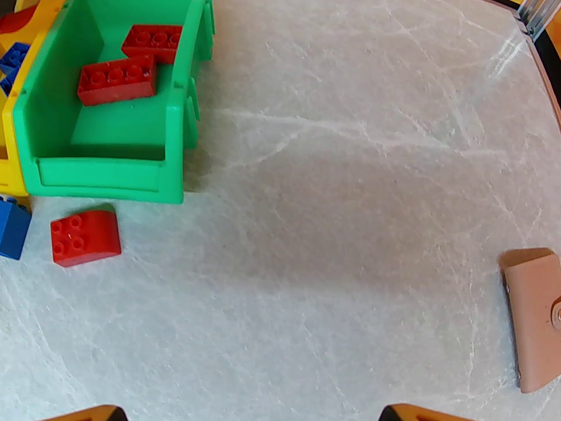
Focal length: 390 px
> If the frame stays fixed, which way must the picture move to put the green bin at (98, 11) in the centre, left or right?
right
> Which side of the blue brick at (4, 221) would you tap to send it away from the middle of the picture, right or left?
right
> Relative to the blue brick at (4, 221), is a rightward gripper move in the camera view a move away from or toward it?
away from
